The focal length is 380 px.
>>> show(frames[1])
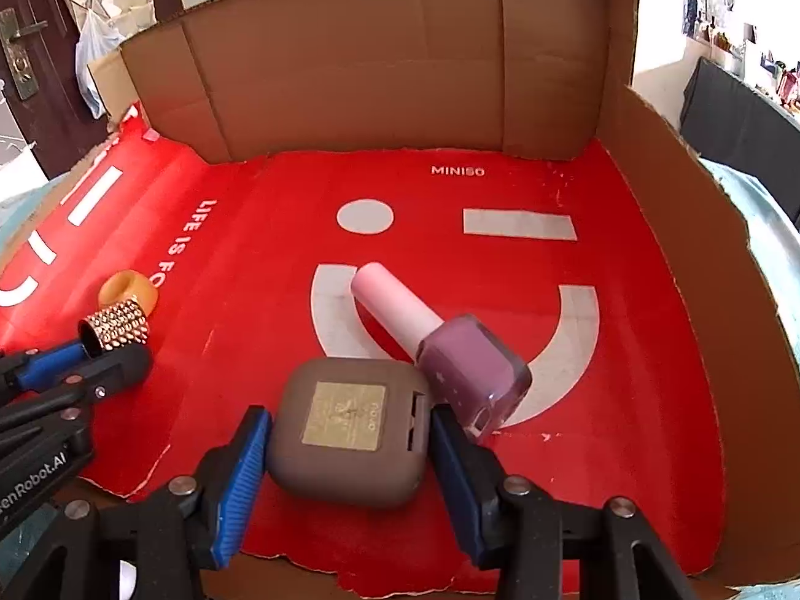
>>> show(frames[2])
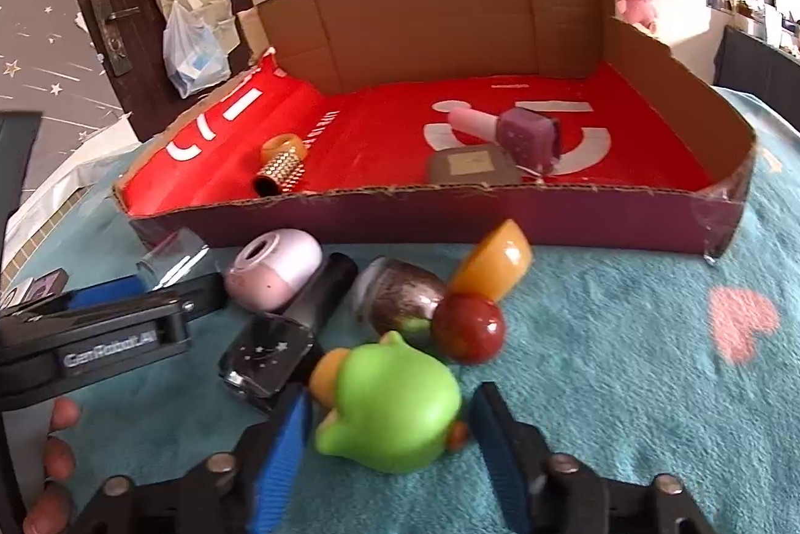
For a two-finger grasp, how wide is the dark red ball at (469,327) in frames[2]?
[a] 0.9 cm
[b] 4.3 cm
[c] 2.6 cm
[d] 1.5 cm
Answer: [c] 2.6 cm
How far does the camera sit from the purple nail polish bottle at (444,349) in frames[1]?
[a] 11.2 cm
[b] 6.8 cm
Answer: [a] 11.2 cm
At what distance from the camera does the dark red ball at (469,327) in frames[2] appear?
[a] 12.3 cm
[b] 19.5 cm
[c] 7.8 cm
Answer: [a] 12.3 cm
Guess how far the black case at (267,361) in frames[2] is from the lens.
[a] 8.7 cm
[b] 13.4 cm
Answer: [b] 13.4 cm
